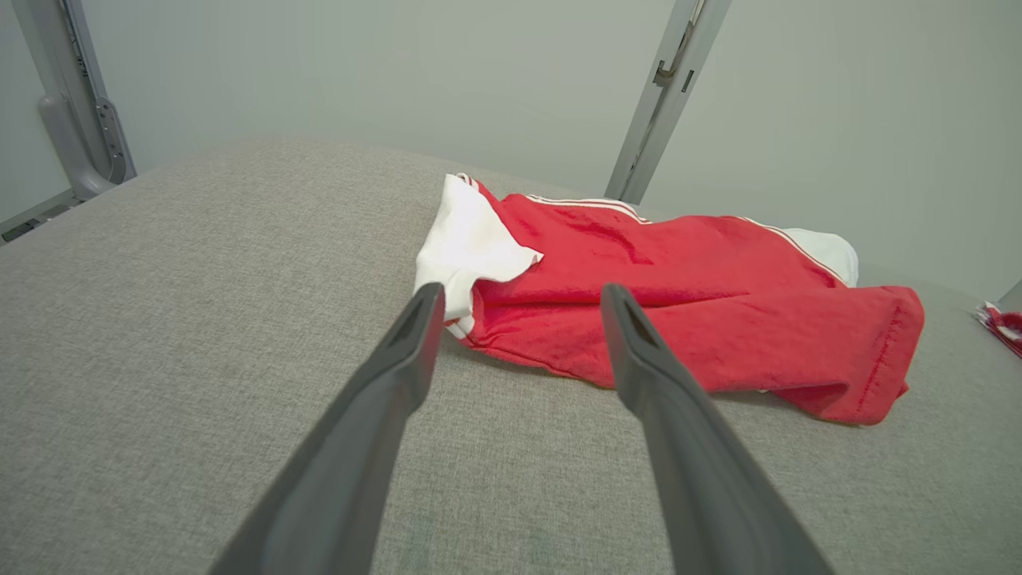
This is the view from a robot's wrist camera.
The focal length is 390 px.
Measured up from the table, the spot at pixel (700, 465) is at 12 centimetres.
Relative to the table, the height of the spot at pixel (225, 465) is 0 centimetres.
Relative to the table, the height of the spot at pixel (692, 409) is 12 centimetres.
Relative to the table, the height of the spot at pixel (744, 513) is 13 centimetres.
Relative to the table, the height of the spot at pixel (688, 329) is 3 centimetres.
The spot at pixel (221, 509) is 0 centimetres above the table.
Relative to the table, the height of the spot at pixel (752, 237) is 3 centimetres.
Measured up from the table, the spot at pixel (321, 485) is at 12 centimetres.
